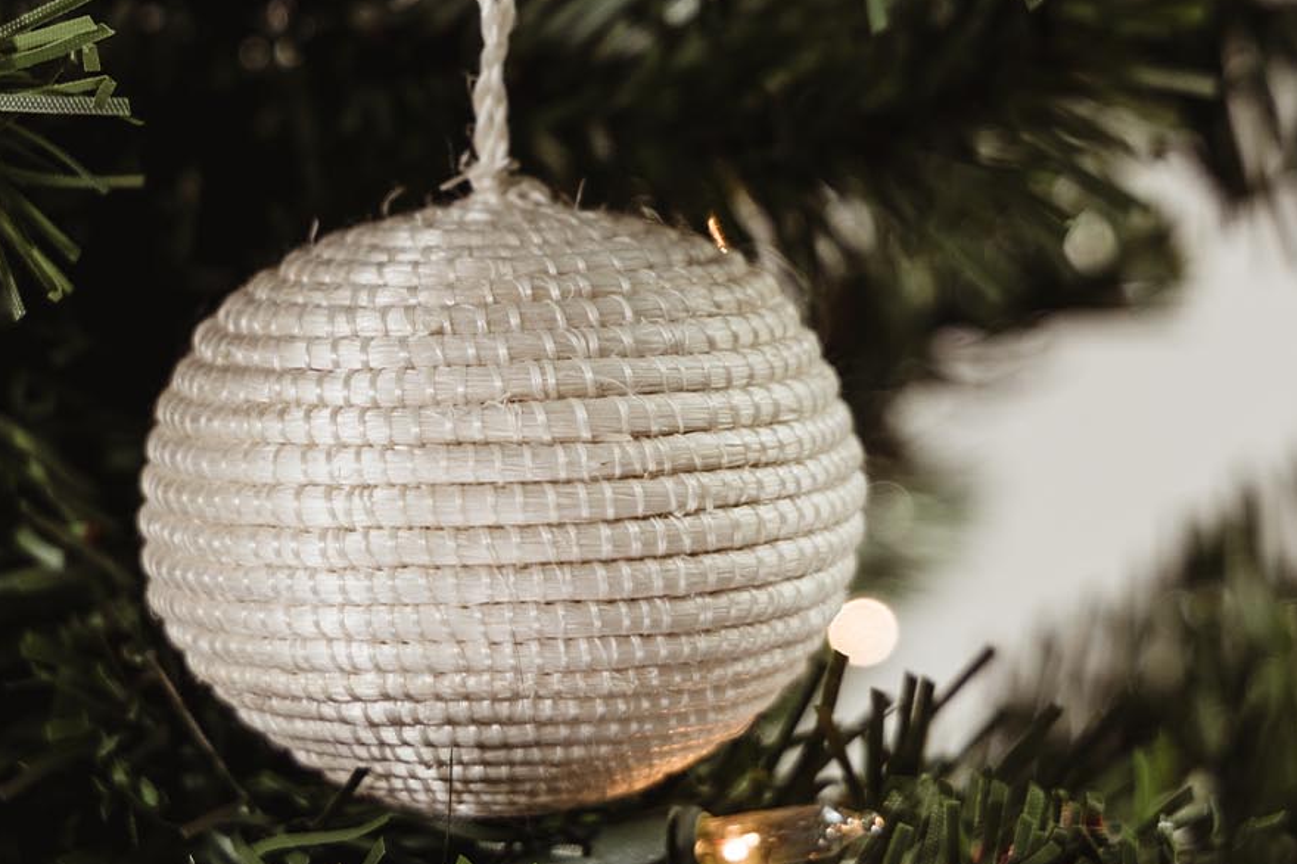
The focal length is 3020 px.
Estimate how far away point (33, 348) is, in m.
0.376
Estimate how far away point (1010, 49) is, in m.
0.393
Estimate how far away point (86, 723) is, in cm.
33.1
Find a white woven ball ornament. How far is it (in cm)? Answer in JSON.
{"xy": [497, 438], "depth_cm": 29.7}
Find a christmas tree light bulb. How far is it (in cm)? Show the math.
Position in the image: (775, 839)
Endpoints: (693, 854), (879, 821)
Span in pixels = √((879 - 693)² + (854 - 821)²) = 189 px
Actual span ≈ 2.1 cm
Depth = focal length · actual span / span in pixels = 3020 · 2.1 / 189 = 33.6 cm
